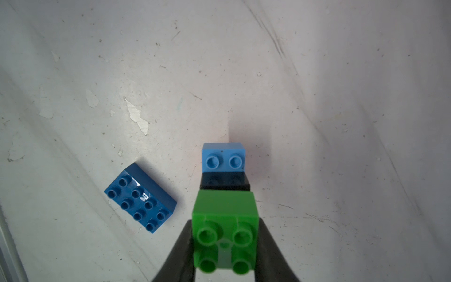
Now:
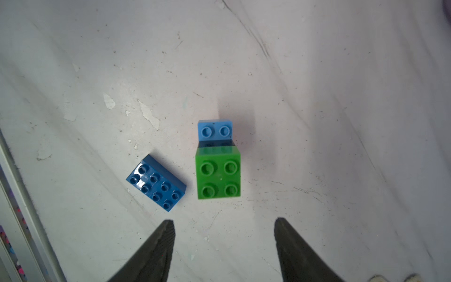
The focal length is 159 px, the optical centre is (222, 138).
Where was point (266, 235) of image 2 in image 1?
hidden
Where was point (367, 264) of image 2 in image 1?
out of view
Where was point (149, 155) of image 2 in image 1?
[135, 164]
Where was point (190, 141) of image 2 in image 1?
[183, 150]
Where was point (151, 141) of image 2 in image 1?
[137, 147]
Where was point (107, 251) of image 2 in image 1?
[83, 270]
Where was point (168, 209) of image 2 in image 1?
[151, 231]
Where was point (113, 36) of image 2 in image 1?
[99, 22]
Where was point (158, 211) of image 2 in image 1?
[142, 230]
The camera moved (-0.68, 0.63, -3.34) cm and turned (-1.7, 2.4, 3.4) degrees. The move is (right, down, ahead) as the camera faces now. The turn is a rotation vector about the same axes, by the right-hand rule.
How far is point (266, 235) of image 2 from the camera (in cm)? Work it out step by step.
Match in image 1: hidden, so can't triangulate
Depth ≈ 24.3 cm
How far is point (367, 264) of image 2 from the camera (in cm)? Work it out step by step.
Match in image 1: out of view, so can't triangulate
Depth ≈ 27.4 cm
